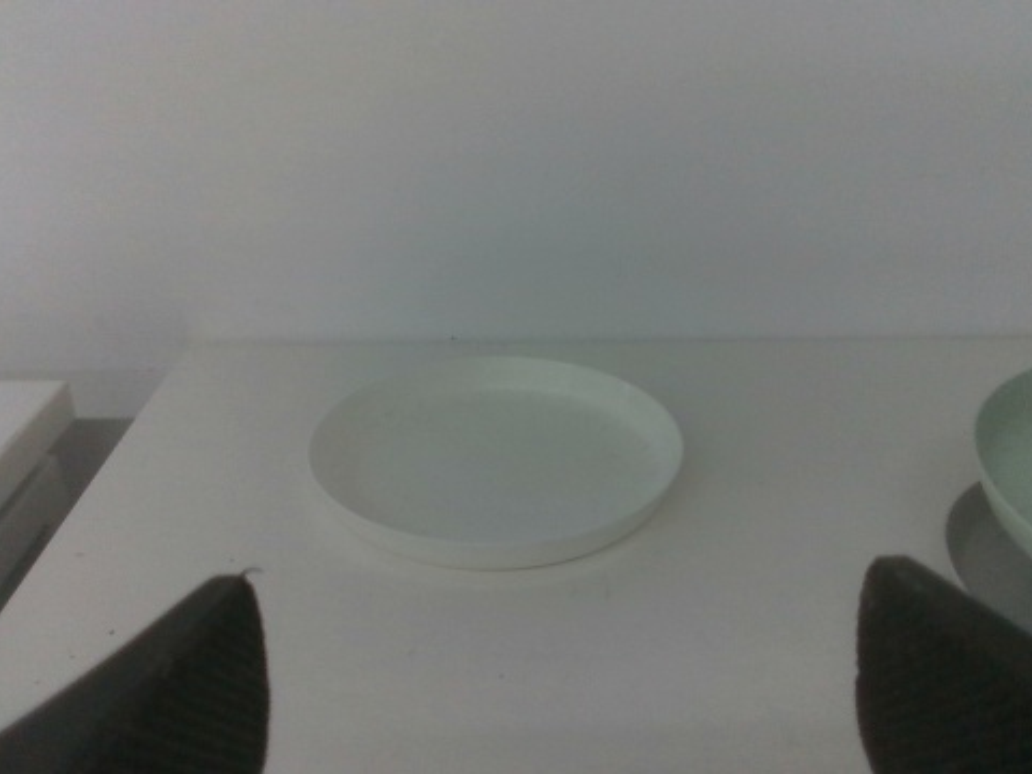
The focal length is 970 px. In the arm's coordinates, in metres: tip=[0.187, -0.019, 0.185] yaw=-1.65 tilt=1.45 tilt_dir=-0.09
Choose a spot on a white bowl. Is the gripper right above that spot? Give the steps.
White bowl: at (497, 456)
Going straight down, the gripper lands: below the picture
Offset right in the picture ≈ -0.013 m
Offset up in the picture ≈ 0.336 m
Picture right, in the arm's axes = (cos(yaw), sin(yaw)) = (cos(-1.65), sin(-1.65)) = (-0.079, -0.997)
Picture up, in the arm's axes = (-sin(yaw), cos(yaw)) = (0.997, -0.079)
Move = offset right · picture right + offset up · picture up = -0.013 · (-0.079, -0.997) + 0.336 · (0.997, -0.079) = (0.336, -0.014) m
Target = tip + move = (0.187, -0.019) + (0.336, -0.014) = (0.523, -0.033) m
Length of the move = √(0.336² + (-0.014)²) = 0.336 m
Lined up (within 0.02 m)? 0.336 ≥ 0.02, so no
